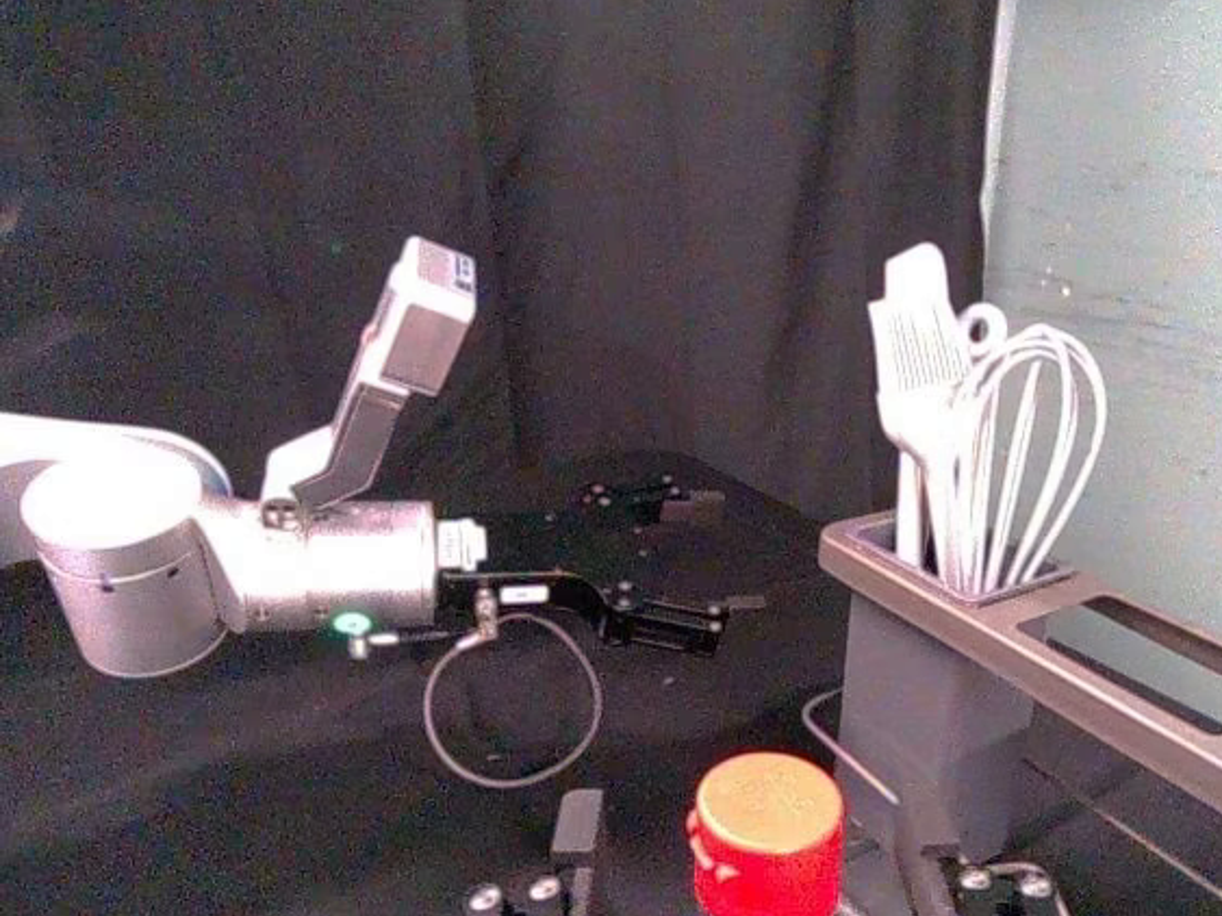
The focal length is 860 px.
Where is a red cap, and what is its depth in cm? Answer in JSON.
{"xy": [765, 825], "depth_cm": 15.8}
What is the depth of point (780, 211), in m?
0.831
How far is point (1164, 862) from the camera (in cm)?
38.4
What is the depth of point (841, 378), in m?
0.924
